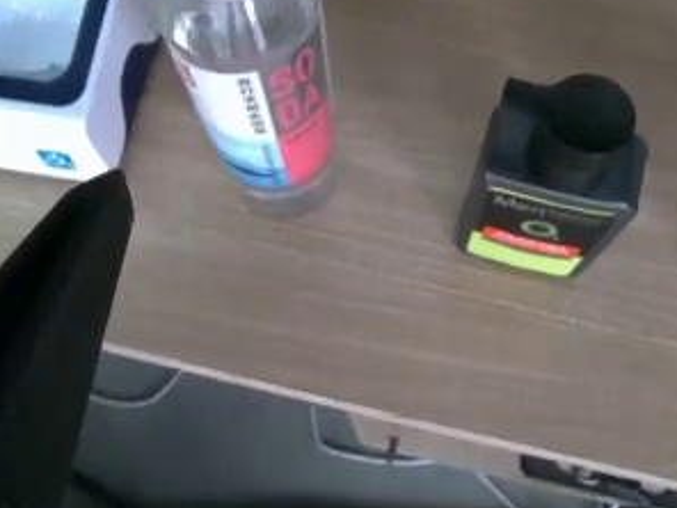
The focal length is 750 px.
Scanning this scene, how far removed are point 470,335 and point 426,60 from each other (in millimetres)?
155

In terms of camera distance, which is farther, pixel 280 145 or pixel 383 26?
pixel 383 26

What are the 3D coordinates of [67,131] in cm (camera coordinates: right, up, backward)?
(-12.7, 5.8, -35.3)

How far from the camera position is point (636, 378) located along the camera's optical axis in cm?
36.2

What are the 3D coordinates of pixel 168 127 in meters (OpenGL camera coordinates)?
(-0.092, 0.070, -0.407)

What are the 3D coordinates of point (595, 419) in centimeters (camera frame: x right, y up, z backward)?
(12.4, -8.0, -35.8)

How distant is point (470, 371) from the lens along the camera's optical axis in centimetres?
36.7

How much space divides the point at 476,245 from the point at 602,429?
0.348 ft

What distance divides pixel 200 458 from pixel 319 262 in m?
0.738

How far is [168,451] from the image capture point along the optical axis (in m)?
1.048

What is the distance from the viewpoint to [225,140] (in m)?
0.304

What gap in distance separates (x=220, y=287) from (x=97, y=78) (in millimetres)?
118

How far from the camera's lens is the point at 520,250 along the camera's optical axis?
0.350 metres

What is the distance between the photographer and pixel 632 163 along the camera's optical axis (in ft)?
0.931

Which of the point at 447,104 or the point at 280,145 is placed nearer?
the point at 280,145

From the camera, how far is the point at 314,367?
1.215 feet

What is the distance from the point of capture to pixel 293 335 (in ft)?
1.232

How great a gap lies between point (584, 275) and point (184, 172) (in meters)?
0.216

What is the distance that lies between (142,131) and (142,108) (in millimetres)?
14

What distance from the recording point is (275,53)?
0.251m
